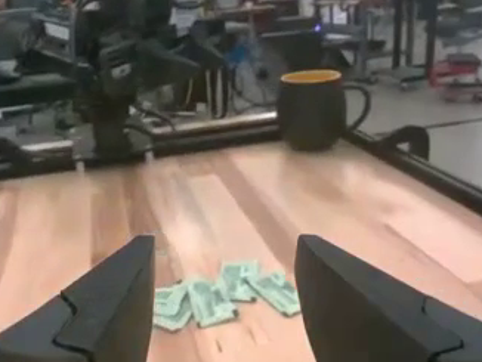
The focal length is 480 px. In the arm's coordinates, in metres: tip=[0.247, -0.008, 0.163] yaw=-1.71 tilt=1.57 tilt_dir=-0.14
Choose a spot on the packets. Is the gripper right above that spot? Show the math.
Packets: at (223, 297)
Where the gripper would land: below the picture
Offset right in the picture ≈ 0.013 m
Offset up in the picture ≈ 0.249 m
Picture right, in the arm's axes = (cos(yaw), sin(yaw)) = (cos(-1.71), sin(-1.71)) = (-0.139, -0.990)
Picture up, in the arm's axes = (-sin(yaw), cos(yaw)) = (0.990, -0.139)
Move = offset right × picture right + offset up × picture up = 0.013 × (-0.139, -0.990) + 0.249 × (0.990, -0.139) = (0.245, -0.047) m
New position = tip + move = (0.247, -0.008) + (0.245, -0.047) = (0.492, -0.055) m
Length of the move = √(0.245² + (-0.047)²) = 0.249 m
Lined up (within 0.02 m)? 0.249 ≥ 0.02, so no
